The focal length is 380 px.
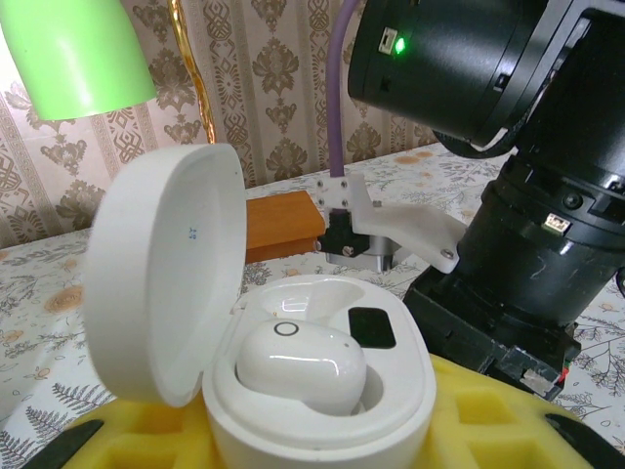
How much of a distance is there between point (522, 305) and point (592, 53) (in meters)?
0.091

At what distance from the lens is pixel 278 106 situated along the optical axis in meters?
0.553

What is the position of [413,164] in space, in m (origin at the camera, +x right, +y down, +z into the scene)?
(0.156, -0.112, 0.605)

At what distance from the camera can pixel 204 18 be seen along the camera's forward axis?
1.522ft

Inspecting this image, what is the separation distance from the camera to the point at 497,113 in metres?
0.128

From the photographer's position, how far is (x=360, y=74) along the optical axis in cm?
13.7

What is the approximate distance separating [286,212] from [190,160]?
1.274ft

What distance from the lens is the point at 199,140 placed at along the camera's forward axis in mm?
522

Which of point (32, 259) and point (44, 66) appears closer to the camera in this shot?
point (44, 66)

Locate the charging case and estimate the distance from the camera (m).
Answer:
(395, 391), 0.058 m

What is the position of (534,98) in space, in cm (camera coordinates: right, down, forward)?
(7.5, -4.7, 13.0)

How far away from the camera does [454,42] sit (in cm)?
12.2

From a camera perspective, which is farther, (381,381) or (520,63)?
(520,63)

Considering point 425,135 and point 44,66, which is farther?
point 425,135

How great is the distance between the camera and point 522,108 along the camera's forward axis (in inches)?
5.02

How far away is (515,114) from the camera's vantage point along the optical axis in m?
0.129

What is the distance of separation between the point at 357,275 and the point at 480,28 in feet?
0.871

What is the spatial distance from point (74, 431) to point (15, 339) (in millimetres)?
340
